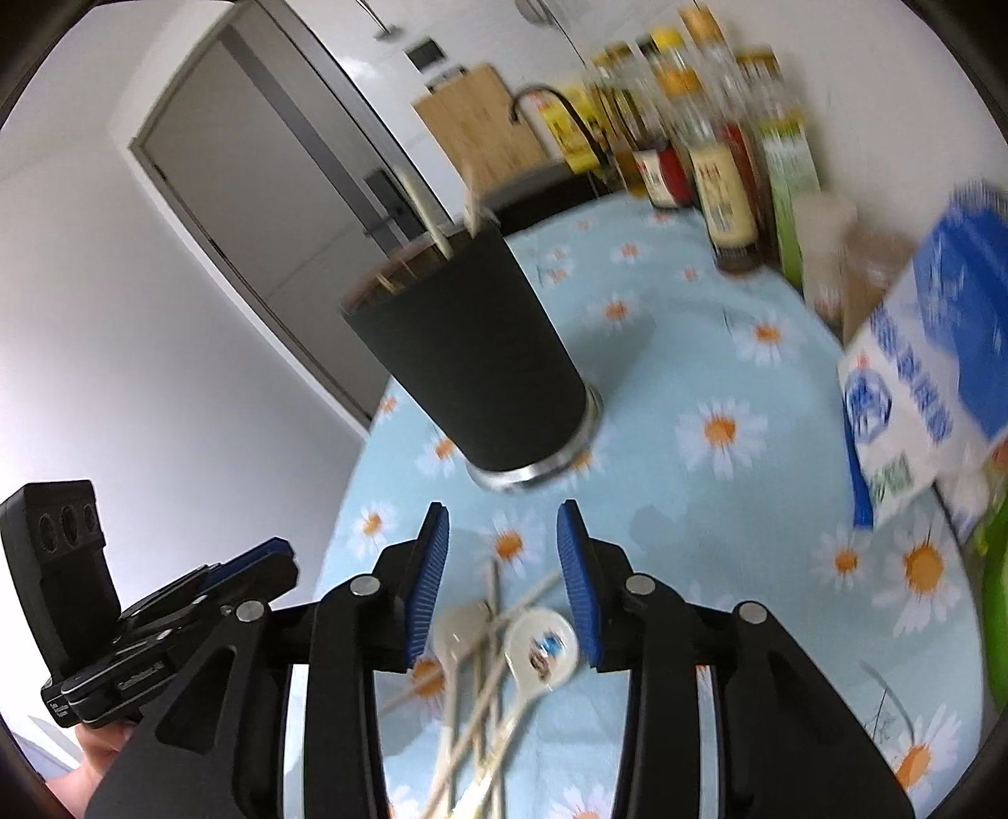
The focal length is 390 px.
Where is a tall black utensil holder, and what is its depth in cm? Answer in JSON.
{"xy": [463, 331], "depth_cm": 19.6}
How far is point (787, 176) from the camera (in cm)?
18.3
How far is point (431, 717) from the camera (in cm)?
17.6
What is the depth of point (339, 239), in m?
1.172
